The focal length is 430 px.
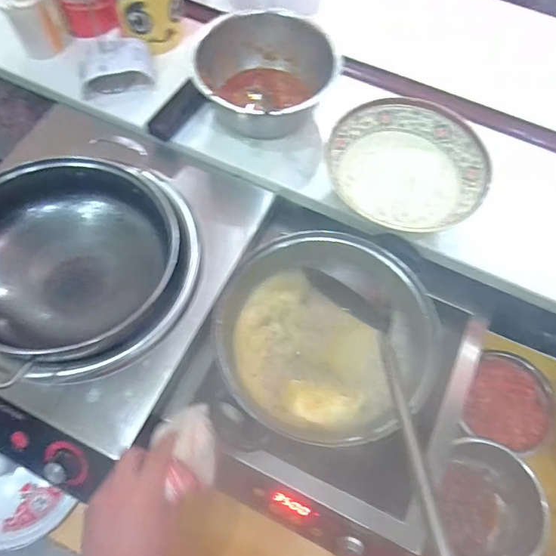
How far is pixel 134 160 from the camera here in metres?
0.63

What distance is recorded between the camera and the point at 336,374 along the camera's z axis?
22.46 inches

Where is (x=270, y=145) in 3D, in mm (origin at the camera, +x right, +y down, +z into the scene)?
(-13, -201, 673)

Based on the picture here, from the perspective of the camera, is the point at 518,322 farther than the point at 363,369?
Yes

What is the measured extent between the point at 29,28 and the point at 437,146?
0.67 meters

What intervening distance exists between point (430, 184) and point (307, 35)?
0.28 metres

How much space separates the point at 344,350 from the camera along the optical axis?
0.58 meters

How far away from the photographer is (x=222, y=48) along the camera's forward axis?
67.1 cm

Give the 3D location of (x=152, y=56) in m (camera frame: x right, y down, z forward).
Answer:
(-0.205, -0.361, 0.717)

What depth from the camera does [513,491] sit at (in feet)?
2.09

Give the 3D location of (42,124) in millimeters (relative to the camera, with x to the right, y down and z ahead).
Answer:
(-381, -248, 695)

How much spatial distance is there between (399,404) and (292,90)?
0.51m

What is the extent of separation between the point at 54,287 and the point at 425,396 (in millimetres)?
518

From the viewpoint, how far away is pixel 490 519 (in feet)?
2.12

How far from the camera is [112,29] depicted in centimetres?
74.3

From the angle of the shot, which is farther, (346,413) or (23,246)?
(23,246)

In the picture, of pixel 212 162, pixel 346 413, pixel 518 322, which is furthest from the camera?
pixel 518 322

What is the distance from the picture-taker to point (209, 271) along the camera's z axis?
1.959ft

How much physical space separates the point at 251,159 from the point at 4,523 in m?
0.64

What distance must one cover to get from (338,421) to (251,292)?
21.1 centimetres

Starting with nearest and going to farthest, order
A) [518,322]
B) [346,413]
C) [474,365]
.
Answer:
[346,413] < [474,365] < [518,322]

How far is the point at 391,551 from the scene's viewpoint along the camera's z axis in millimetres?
574

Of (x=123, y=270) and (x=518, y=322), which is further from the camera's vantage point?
(x=518, y=322)
